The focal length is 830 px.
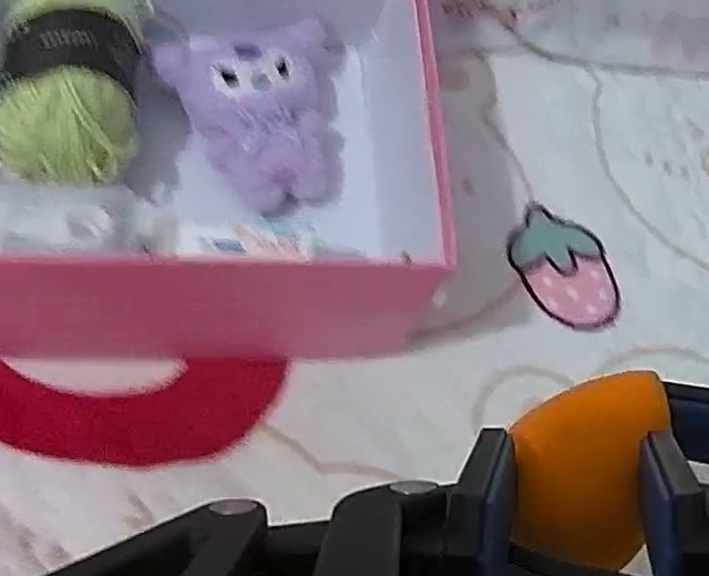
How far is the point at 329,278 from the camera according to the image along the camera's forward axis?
1.100 feet

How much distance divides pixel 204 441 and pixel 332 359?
0.08 meters

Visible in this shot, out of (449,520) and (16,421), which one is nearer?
(449,520)

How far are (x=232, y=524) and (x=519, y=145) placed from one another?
0.44 m

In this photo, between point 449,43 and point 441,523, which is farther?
point 449,43

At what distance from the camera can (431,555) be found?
0.10m

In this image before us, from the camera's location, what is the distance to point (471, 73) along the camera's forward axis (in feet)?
1.70

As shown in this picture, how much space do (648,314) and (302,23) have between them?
0.877ft

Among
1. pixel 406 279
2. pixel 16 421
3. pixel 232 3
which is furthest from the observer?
pixel 232 3

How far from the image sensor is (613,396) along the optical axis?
16.0 cm

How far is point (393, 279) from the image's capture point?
341 mm

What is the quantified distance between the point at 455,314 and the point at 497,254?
0.158 feet

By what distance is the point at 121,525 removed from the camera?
359 millimetres

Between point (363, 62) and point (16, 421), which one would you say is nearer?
point (16, 421)

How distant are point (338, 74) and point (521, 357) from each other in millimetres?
204

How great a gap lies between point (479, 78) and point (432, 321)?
6.88 inches

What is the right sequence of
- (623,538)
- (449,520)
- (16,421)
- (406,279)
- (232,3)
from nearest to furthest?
(449,520) < (623,538) < (406,279) < (16,421) < (232,3)

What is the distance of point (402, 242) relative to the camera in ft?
1.34

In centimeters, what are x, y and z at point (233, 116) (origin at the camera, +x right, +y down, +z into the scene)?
(-6.7, -8.9, 43.3)

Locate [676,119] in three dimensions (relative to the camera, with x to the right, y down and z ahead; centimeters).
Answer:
(22.2, -12.0, 54.1)

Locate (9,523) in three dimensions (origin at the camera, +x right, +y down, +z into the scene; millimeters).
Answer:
(-163, 105, 346)

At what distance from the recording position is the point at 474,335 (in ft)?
1.45

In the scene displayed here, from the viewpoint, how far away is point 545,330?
1.479 ft
